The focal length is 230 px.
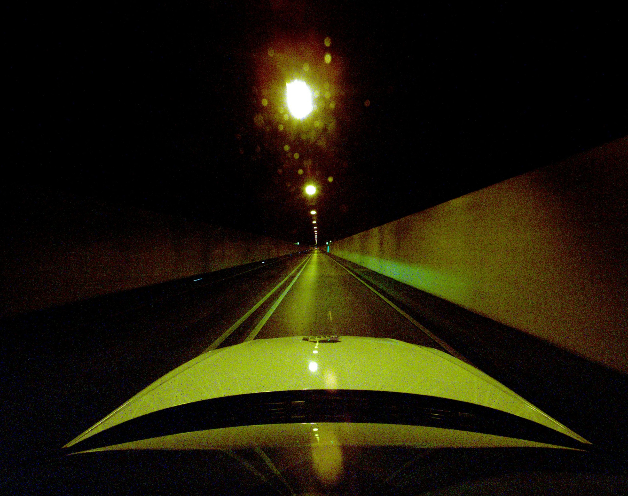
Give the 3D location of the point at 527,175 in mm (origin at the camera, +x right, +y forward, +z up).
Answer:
(3409, 3837, 1142)

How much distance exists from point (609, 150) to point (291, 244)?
177 feet

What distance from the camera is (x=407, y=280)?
8.96 metres

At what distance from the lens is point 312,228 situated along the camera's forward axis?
4265 centimetres

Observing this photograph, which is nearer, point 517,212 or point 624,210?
point 624,210

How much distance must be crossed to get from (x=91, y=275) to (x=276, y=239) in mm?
28257

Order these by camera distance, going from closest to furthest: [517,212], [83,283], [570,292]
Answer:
[570,292], [517,212], [83,283]

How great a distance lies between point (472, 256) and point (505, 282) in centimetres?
102

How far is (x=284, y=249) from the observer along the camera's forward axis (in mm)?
44043

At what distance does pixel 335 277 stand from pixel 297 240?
196ft

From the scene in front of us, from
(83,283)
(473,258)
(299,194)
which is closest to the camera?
(473,258)

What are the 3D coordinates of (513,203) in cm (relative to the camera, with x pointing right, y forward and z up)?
(341, 411, 75)

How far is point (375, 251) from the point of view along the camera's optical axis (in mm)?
14005

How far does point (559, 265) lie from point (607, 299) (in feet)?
2.15

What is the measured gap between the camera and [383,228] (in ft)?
40.7

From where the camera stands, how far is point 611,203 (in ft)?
8.91

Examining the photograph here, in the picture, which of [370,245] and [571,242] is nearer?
[571,242]

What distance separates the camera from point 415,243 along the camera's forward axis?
325 inches

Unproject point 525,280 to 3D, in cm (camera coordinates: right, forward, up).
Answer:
(337, 382, -55)

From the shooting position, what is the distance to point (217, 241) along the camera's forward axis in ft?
47.2

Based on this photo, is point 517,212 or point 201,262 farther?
point 201,262

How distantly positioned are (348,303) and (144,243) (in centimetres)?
737

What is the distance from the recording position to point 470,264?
5.21 metres
